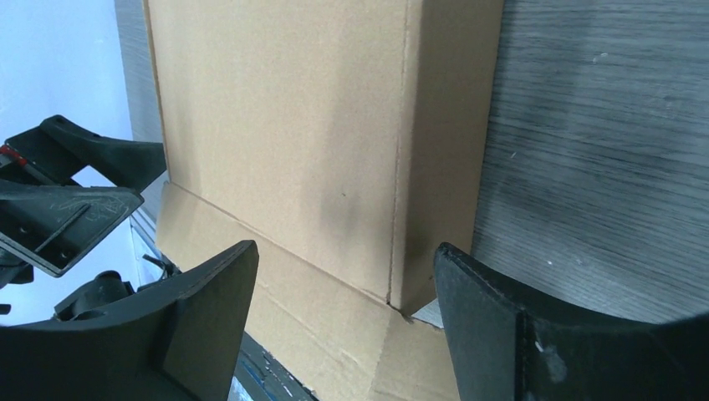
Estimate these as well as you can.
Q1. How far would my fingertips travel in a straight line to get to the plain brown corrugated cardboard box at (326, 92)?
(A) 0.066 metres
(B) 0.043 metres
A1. (A)

